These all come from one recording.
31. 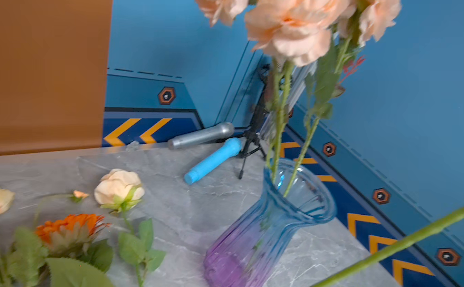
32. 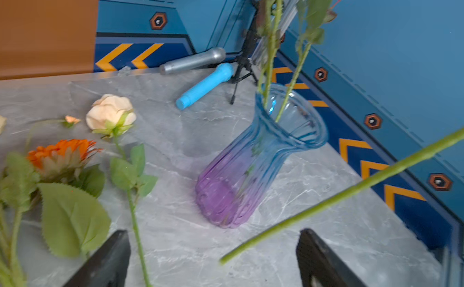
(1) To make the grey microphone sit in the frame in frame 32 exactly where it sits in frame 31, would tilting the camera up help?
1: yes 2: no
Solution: 1
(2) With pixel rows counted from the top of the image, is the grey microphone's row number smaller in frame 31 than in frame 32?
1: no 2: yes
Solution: 1
